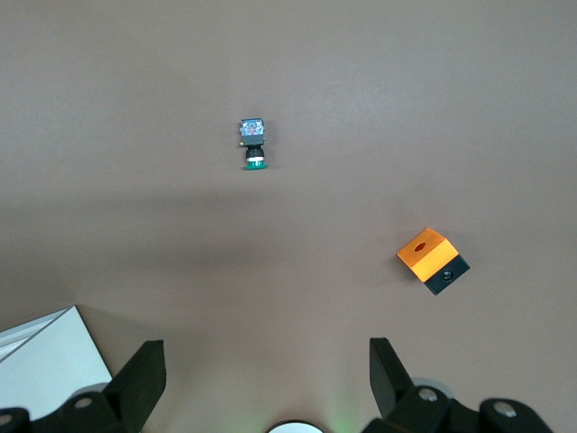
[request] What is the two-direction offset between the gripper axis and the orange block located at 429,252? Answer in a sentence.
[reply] Aligning the claw with the orange block located at 429,252 in the gripper frame takes 23.0 cm right and 3.7 cm down.
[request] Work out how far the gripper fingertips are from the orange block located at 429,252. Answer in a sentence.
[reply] The separation between the fingertips and the orange block located at 429,252 measures 43.9 cm.
